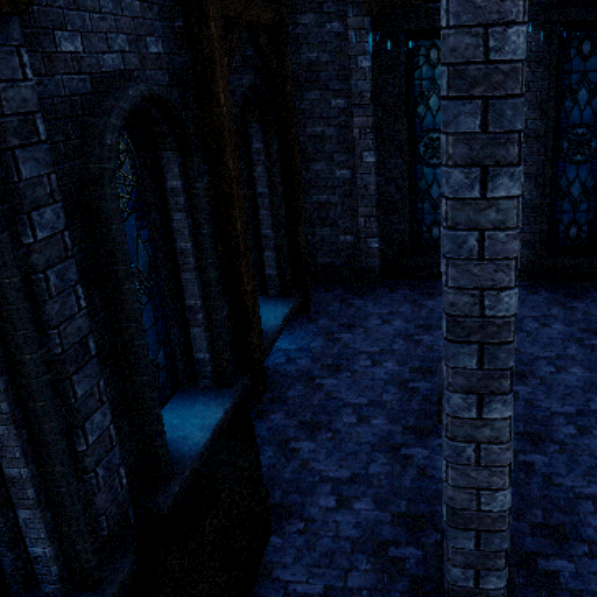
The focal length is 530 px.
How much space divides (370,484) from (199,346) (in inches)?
112

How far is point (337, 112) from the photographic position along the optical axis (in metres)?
10.7

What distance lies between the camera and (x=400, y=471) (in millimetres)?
6742

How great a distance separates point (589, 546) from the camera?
540cm

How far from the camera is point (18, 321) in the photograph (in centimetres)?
410

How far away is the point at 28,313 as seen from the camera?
4124 millimetres

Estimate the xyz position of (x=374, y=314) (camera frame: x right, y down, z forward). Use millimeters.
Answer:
(1573, 299, 10664)

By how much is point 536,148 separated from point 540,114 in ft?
2.32

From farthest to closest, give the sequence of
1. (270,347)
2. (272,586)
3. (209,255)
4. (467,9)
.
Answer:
(270,347) > (209,255) > (272,586) > (467,9)

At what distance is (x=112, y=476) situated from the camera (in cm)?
560

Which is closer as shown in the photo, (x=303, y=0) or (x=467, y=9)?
(x=467, y=9)

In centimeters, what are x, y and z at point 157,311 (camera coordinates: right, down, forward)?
(-175, 12, 707)

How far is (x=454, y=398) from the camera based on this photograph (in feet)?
12.4

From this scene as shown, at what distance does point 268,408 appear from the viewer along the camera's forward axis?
8.27m

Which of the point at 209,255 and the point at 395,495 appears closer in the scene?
the point at 395,495

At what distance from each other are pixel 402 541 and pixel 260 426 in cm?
274

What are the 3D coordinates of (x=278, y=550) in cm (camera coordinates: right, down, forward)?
(-15, 261, 600)

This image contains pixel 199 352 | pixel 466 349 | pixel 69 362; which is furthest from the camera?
pixel 199 352

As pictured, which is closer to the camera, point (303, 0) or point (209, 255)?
point (209, 255)

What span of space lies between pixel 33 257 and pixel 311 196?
7840 mm

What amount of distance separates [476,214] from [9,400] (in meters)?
3.63

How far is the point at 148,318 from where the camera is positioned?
22.6 feet

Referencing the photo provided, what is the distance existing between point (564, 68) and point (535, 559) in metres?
8.83
